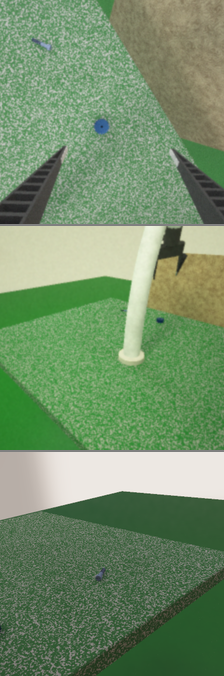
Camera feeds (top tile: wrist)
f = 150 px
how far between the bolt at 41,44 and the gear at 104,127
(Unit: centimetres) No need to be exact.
Around 23 cm.

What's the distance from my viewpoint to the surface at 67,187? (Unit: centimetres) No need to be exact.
It's 36 cm away.

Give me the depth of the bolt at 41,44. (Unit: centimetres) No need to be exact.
Roughly 33 cm.

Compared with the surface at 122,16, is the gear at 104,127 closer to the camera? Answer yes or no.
yes

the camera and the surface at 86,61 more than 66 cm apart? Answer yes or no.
no

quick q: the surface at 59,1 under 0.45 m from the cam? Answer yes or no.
yes

